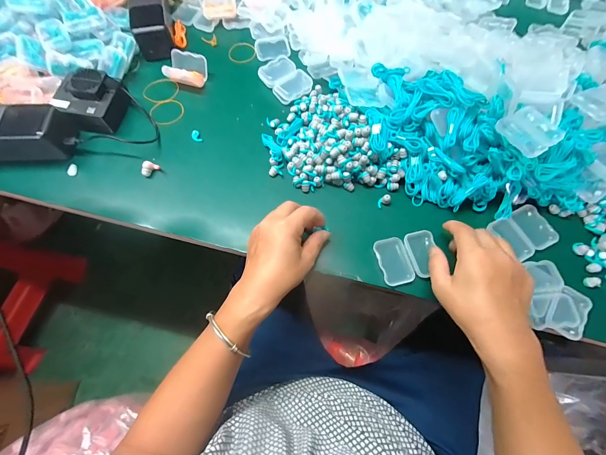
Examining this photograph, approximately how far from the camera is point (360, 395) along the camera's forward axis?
0.38 meters

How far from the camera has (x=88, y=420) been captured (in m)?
0.55

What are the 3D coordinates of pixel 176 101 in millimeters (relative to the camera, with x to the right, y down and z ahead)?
(-189, -188, 427)

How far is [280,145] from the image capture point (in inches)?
15.45

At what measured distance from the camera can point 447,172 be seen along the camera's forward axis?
1.189 ft

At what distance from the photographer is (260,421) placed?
11.78 inches

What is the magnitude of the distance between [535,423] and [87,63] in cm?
66.0

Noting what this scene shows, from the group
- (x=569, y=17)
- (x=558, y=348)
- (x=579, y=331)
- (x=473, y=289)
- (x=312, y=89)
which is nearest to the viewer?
(x=473, y=289)

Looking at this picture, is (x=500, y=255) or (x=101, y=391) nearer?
(x=500, y=255)

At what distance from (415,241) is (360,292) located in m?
0.26

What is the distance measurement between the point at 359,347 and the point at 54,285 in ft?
3.21

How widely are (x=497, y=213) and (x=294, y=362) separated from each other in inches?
13.98

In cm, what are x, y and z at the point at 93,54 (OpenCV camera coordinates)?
(-30.4, -25.0, 41.4)

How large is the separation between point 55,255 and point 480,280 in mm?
1139

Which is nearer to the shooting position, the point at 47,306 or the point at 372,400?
the point at 372,400

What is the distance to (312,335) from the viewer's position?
47.6 centimetres

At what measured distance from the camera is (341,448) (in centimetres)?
28.4

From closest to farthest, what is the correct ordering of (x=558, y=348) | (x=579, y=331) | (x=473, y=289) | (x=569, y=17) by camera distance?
(x=473, y=289)
(x=579, y=331)
(x=569, y=17)
(x=558, y=348)

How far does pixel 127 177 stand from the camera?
0.38 m

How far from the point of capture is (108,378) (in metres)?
0.95

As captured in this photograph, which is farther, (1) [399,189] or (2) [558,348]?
(2) [558,348]

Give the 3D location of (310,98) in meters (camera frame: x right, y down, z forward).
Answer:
(0.011, -0.193, 0.426)

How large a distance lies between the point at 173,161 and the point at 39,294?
850 millimetres
